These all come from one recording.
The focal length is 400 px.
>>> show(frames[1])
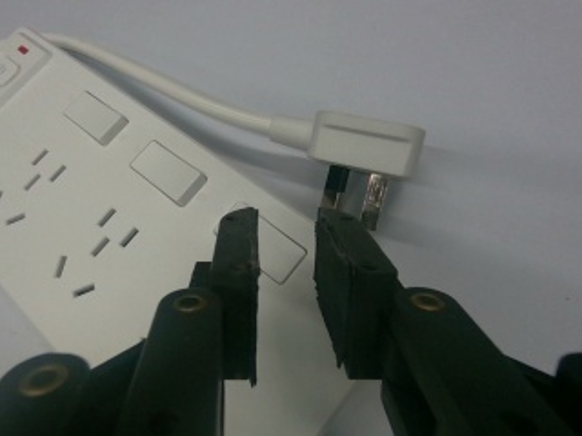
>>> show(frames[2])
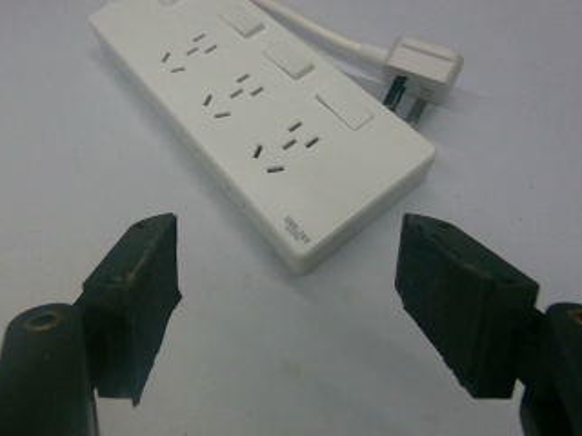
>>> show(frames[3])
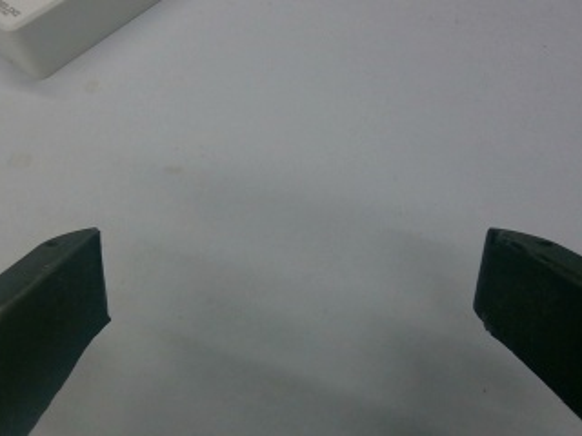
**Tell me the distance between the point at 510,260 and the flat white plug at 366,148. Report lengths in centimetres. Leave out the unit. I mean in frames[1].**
6.5

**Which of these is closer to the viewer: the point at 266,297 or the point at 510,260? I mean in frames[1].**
point at 266,297

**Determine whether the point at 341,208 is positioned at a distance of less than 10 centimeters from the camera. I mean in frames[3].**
nope

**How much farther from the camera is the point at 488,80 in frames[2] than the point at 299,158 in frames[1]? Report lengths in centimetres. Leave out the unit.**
7.4

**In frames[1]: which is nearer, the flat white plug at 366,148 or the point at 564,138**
flat white plug at 366,148

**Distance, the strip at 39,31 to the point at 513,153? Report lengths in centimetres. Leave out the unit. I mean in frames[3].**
18.8

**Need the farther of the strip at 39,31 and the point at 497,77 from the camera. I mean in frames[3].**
point at 497,77

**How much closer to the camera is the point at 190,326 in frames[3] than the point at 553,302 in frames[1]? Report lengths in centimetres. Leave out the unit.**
2.2

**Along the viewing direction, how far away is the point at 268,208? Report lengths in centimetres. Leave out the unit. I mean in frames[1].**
13.1

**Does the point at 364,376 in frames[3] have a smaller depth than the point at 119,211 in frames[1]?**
yep

